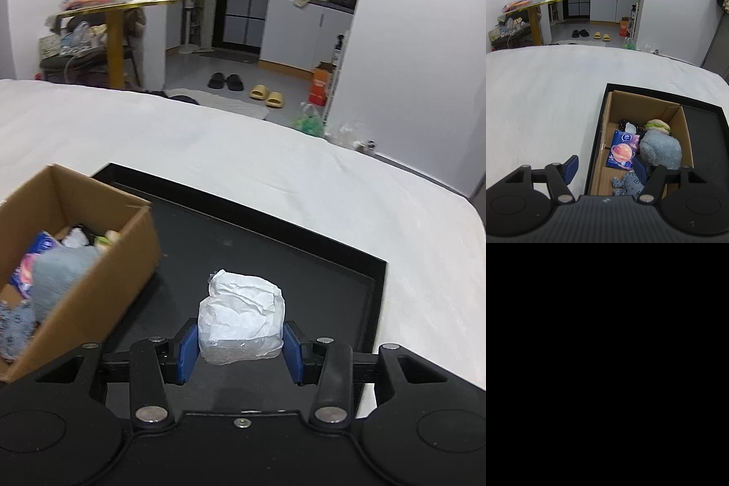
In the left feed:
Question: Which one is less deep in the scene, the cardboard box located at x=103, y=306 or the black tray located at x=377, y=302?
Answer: The cardboard box

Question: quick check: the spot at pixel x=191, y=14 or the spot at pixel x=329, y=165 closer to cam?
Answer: The spot at pixel x=329, y=165

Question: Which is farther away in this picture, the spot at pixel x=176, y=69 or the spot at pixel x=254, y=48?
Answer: The spot at pixel x=254, y=48

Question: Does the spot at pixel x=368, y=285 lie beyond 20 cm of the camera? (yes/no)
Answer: Yes

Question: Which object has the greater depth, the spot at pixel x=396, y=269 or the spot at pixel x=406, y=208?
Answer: The spot at pixel x=406, y=208

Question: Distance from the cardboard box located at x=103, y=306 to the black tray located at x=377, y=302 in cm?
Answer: 28.4 cm

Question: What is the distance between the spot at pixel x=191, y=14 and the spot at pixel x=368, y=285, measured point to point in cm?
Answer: 337.8 cm

